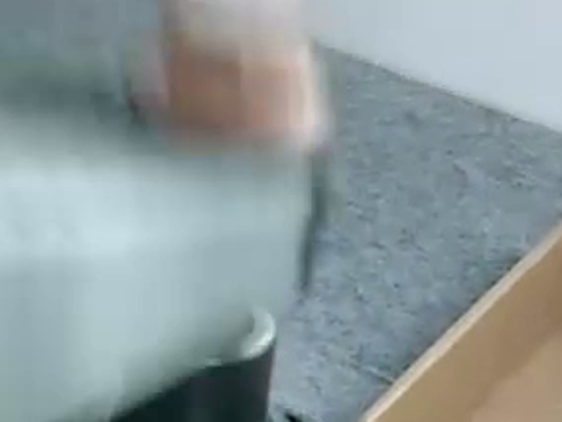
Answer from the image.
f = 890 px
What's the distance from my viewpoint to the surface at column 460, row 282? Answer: About 36.7 centimetres
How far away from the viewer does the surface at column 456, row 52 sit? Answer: About 51.3 centimetres
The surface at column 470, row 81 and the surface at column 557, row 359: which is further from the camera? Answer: The surface at column 470, row 81
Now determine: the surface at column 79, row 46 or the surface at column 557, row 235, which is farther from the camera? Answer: The surface at column 79, row 46
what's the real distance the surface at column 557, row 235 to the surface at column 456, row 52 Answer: About 23.5 centimetres
